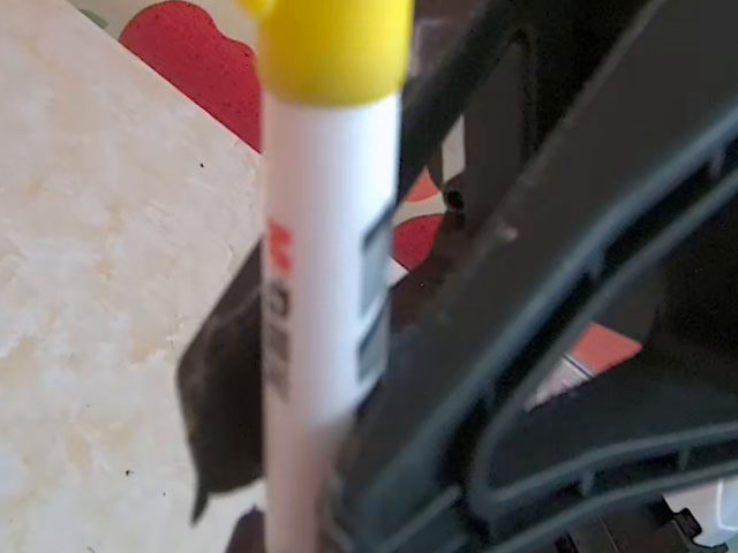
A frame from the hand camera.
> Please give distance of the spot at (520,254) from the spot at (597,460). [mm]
Approximately 27 millimeters
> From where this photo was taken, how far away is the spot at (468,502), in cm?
Approximately 7.4 centimeters
